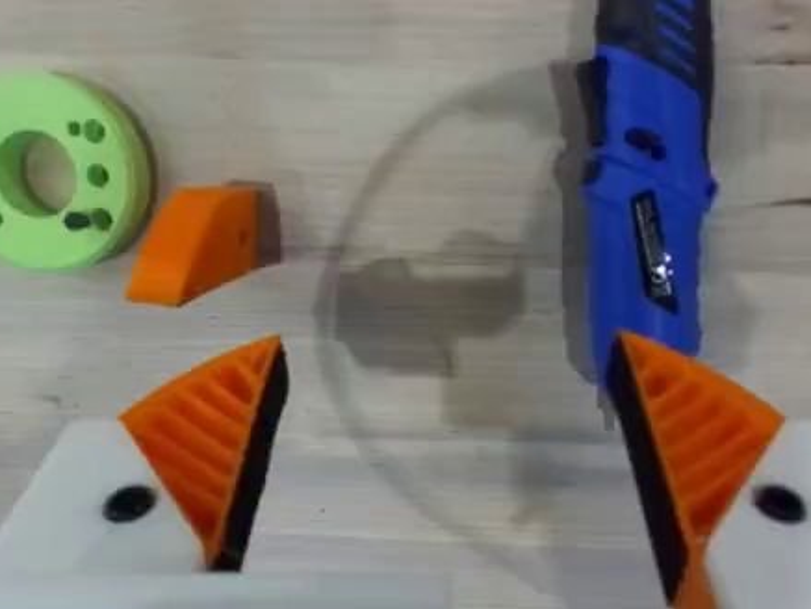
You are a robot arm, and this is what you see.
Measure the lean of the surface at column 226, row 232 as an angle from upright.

1 degree

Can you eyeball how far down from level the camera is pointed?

78 degrees

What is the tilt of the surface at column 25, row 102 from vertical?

89 degrees

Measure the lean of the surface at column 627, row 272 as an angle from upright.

65 degrees

